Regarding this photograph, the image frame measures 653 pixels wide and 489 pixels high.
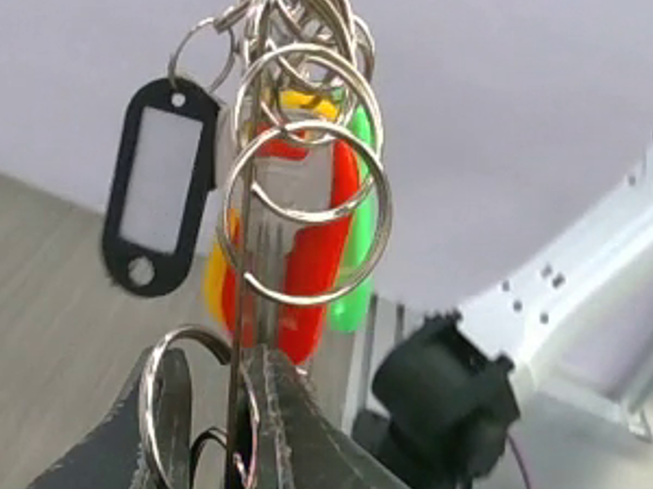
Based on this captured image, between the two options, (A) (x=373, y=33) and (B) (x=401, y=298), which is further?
(B) (x=401, y=298)

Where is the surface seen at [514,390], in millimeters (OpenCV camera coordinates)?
(114, 90, 536)

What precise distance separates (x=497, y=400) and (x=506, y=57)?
35.7 cm

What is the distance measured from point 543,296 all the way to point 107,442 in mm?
474

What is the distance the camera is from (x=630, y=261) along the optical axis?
0.539 m

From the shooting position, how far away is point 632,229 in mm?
547

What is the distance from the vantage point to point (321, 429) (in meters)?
0.104

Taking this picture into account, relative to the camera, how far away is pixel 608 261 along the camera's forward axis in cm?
54.2

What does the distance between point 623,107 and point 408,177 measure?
0.196m

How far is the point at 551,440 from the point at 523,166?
249mm

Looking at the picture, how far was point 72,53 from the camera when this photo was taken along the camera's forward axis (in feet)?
2.610

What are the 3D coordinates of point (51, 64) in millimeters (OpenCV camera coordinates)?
(-265, -174, 801)

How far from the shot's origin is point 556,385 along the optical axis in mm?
863

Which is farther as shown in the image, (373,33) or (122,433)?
(373,33)

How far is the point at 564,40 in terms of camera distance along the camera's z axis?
0.759 m

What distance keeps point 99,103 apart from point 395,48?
284 mm

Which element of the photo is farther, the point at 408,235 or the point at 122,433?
the point at 408,235

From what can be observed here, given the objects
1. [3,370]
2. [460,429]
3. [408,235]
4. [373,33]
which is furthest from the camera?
[408,235]

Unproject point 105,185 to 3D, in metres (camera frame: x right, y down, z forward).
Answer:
(-0.223, -0.059, 0.847)

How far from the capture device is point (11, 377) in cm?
57.3

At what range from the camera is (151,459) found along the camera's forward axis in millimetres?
92

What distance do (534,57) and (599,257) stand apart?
28.1cm

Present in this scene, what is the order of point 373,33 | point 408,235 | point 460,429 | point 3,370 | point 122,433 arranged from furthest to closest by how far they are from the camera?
1. point 408,235
2. point 373,33
3. point 3,370
4. point 460,429
5. point 122,433
